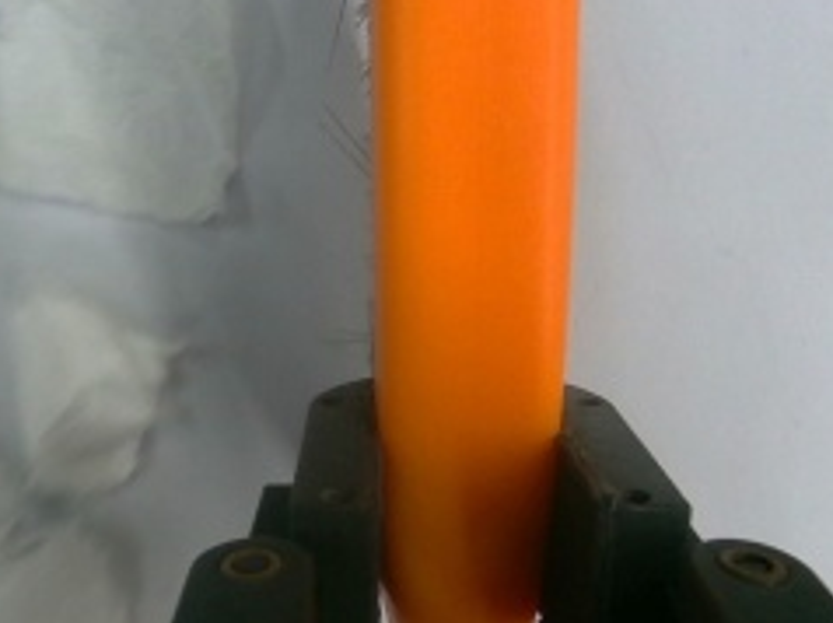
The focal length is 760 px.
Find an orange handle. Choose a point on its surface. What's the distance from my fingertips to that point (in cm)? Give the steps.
Where the fingertips would meet: at (447, 446), depth ≈ 11.2 cm
Orange handle: at (474, 40), depth ≈ 7.8 cm
Forward = object depth - fingertip depth = 7.8 - 11.2 = -3.4 cm
Right of the fingertips ≈ 0.0 cm
Down from the fingertips ≈ -4.4 cm
Total distance = sqrt(forward^2 + right^2 + down^2) = sqrt((-3.4)^2 + 0.0^2 + (-4.4)^2) = 5.6 cm
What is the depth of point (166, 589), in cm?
14.8
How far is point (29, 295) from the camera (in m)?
0.140
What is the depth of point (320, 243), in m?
0.157
